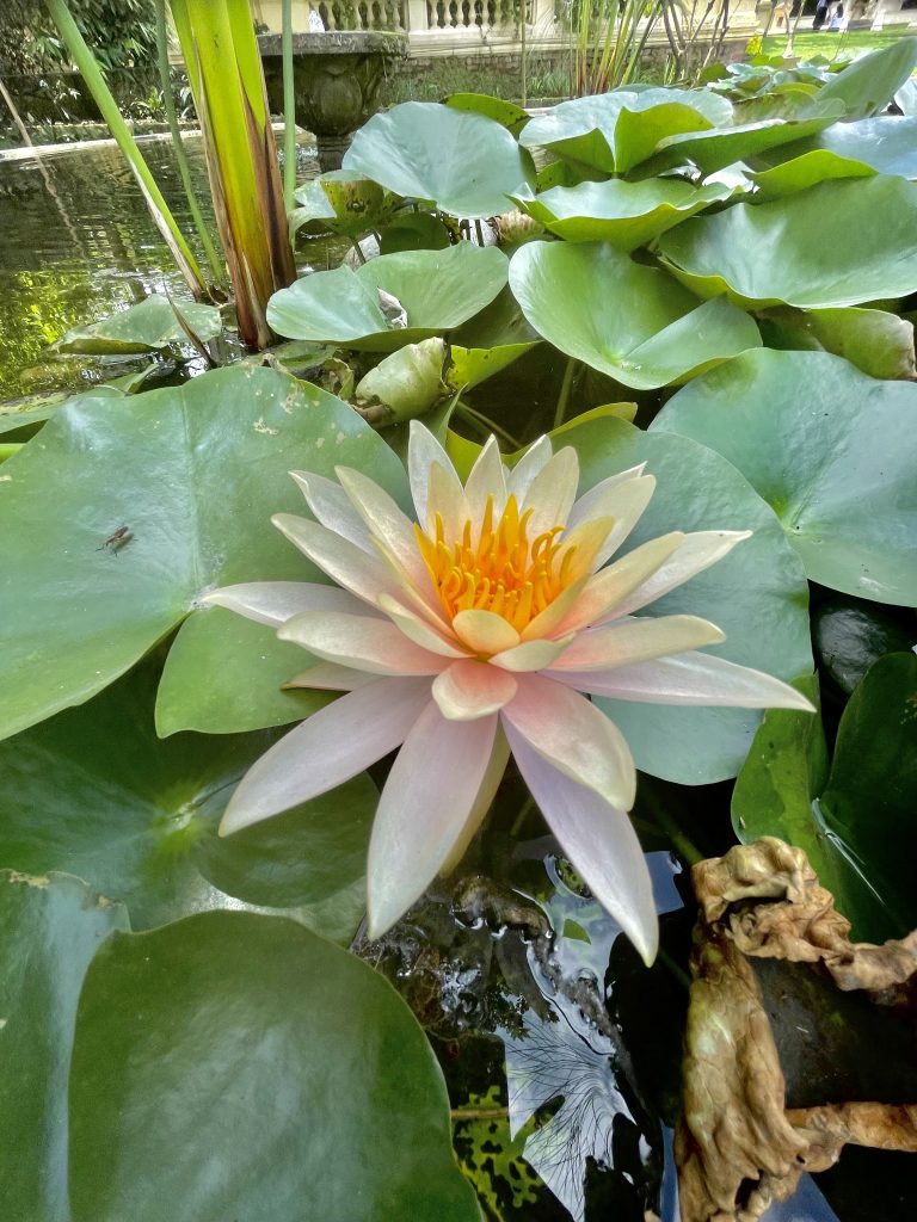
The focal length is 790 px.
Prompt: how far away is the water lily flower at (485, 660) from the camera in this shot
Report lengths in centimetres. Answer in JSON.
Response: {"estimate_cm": 17.8}

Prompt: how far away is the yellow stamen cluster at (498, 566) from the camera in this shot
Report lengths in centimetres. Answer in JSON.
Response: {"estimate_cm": 18.3}

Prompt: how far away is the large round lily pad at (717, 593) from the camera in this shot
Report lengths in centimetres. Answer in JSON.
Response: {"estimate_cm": 20.8}

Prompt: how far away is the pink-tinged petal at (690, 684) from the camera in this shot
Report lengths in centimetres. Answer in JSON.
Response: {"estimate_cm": 16.8}

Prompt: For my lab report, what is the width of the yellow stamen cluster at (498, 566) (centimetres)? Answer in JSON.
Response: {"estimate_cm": 3.3}

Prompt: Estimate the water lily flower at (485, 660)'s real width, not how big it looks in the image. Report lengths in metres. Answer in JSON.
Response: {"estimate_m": 0.129}

